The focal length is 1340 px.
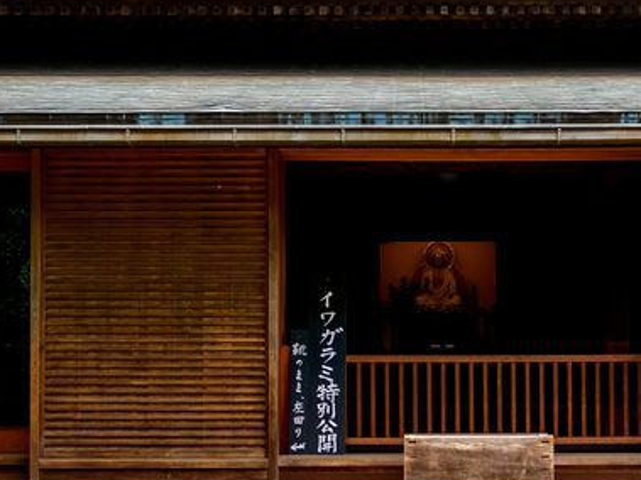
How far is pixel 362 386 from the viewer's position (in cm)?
1125

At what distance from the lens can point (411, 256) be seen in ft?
41.5

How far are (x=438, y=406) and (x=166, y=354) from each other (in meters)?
3.02

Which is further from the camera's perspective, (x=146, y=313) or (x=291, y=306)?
(x=291, y=306)

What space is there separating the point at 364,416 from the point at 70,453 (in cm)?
236

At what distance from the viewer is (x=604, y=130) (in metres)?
8.12

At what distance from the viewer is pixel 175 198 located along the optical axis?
9172mm

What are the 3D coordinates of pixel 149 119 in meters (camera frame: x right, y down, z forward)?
(-1.04, -0.75, 8.35)

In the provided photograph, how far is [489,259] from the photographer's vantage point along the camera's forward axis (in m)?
12.5

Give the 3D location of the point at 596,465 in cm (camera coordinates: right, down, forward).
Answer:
(187, 153, 900)

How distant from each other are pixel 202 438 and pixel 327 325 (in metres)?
1.11

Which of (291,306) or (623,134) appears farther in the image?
(291,306)

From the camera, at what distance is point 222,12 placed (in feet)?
33.8

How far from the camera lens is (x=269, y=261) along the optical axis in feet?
29.7

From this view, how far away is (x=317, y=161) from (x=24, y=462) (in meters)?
3.04

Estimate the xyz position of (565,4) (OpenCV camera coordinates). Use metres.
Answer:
(1.83, -1.77, 9.83)

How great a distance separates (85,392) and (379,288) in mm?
4151

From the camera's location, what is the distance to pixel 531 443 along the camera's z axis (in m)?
8.64

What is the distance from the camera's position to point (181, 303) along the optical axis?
30.0 feet

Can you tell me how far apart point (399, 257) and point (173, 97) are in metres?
4.15
